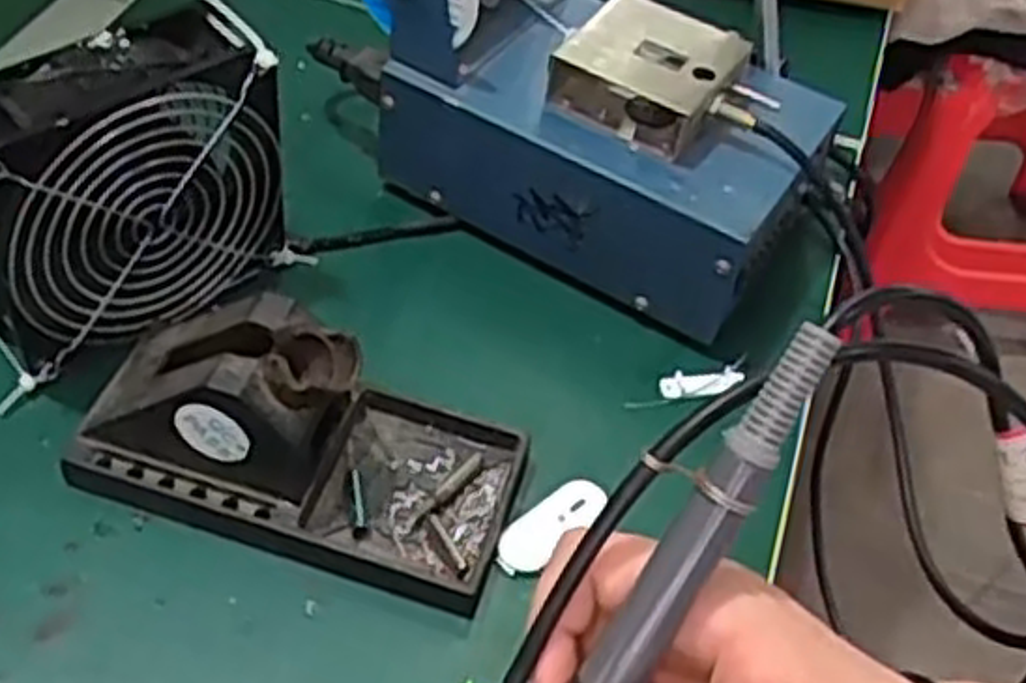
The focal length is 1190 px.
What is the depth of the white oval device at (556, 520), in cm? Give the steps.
Opposite edges: (501, 569), (595, 482)
True span ≈ 4.8 cm
Span in the image = √((595 - 501)² + (569 - 482)²) = 128 px
Depth = focal length · true span / span in the image = 1190 · 4.8 / 128 = 44.6 cm
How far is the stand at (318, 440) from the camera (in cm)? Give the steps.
Opposite edges: (108, 381), (511, 514)
True span ≈ 15.3 cm
Span in the image = √((511 - 108)² + (514 - 381)²) = 424 px
Depth = focal length · true span / span in the image = 1190 · 15.3 / 424 = 42.9 cm
